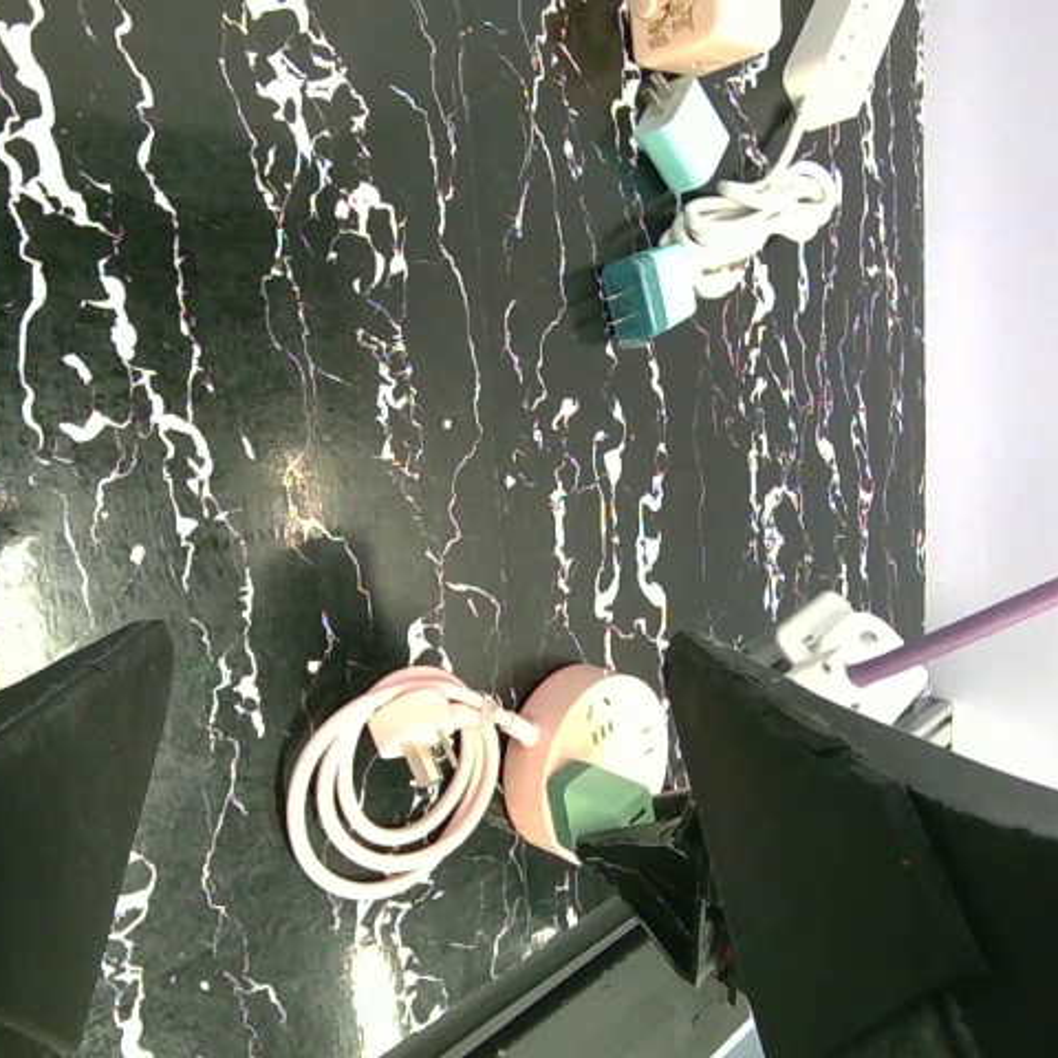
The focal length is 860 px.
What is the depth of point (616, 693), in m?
0.45
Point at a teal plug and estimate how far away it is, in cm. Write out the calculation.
Pixel: (651, 287)
Edges: (607, 310), (695, 281)
Size in pixels = sqrt((695 - 607)^2 + (310 - 281)^2) = 93 px
True size: about 5.1 cm
Distance from the camera = focal length * true size / size in pixels = 860 * 5.1 / 93 = 47.2 cm
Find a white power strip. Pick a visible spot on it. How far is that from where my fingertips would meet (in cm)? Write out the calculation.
Where the fingertips would meet: pixel (419, 648), depth: about 14.9 cm
White power strip: pixel (840, 45), depth: about 54.4 cm
Forward = object depth - fingertip depth = 54.4 - 14.9 = 39.5 cm
Right of the fingertips: about 26.5 cm
Down from the fingertips: about -33.5 cm
Distance = sqrt(forward^2 + right^2 + down^2) = sqrt(39.5^2 + 26.5^2 + (-33.5)^2) = 58.2 cm
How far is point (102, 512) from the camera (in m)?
0.30
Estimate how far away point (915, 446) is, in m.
0.73
